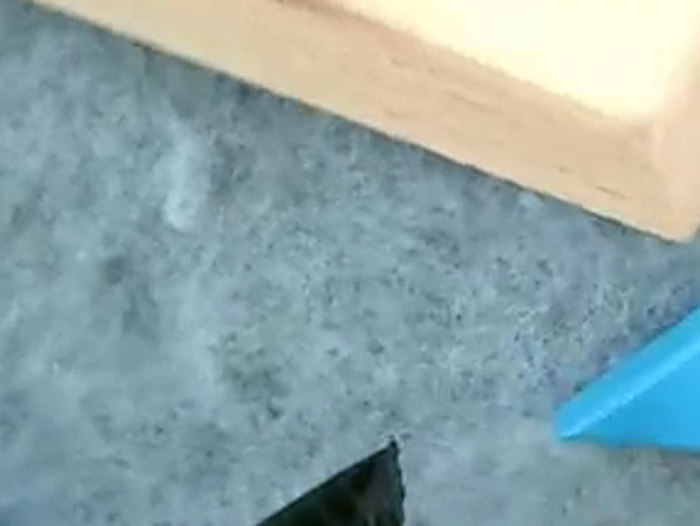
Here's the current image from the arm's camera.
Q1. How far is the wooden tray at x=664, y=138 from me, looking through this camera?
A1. 0.124 m

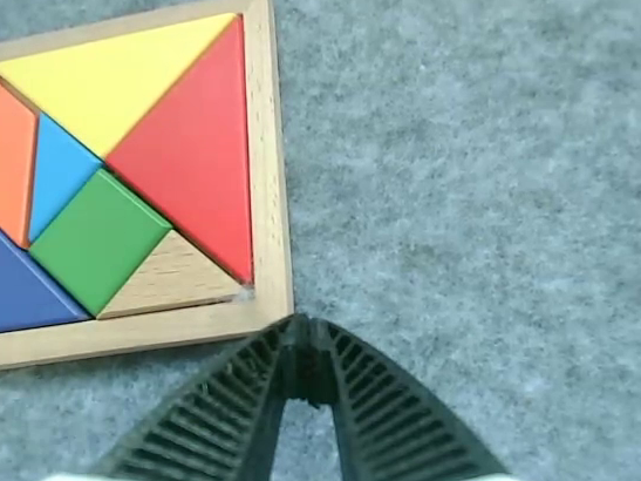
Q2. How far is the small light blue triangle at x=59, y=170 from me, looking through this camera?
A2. 0.174 m

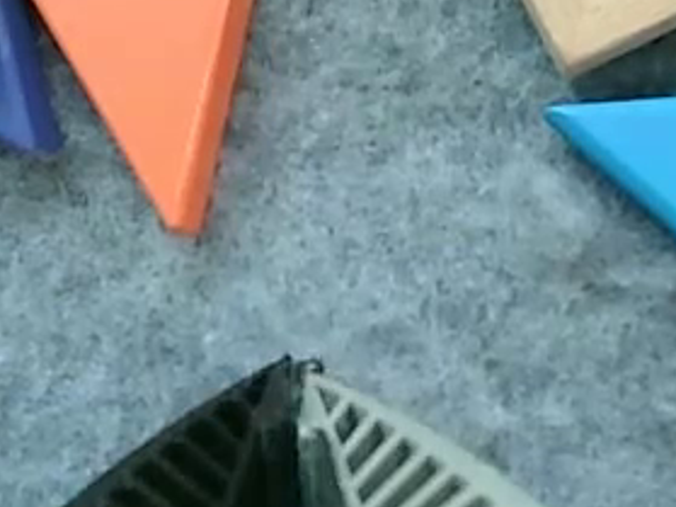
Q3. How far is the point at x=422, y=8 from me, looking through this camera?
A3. 0.129 m

